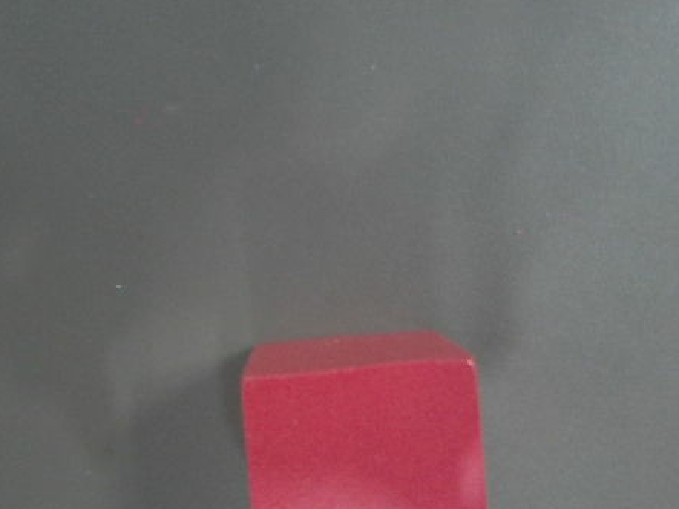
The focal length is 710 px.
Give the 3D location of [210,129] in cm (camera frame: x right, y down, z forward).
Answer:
(-3.5, -3.4, 19.4)

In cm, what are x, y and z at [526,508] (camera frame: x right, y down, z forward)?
(5.2, 7.1, 20.1)

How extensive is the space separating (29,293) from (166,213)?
0.044 m

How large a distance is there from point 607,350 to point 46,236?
158mm

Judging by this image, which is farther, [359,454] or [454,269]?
[454,269]

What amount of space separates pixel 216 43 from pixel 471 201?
8.2 cm

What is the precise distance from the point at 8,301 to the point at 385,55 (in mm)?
124

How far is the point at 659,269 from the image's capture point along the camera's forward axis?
201 millimetres

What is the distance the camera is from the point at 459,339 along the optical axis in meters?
0.199

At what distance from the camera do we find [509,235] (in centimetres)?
19.9

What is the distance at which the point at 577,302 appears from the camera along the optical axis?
7.89 inches

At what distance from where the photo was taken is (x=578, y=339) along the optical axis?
20.1cm

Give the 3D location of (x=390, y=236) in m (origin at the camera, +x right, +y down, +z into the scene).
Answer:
(0.014, -0.005, 0.197)

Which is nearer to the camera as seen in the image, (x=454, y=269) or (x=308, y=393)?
(x=308, y=393)

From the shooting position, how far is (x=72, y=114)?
0.629 feet

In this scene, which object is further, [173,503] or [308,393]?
[173,503]

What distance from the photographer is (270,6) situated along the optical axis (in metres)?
0.194

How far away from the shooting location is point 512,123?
19.8 centimetres

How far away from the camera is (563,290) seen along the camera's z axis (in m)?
0.200

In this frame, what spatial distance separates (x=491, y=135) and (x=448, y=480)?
0.095 meters

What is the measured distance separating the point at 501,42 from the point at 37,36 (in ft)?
0.414
